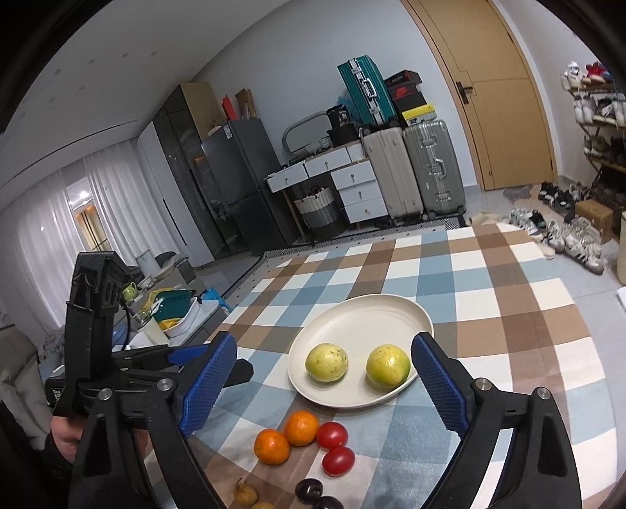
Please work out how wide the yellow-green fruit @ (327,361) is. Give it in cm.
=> roughly 4.9 cm
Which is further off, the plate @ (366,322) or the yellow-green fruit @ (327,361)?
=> the plate
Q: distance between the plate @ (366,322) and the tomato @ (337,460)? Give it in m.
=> roughly 0.217 m
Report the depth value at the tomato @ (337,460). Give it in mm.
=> roughly 167 mm
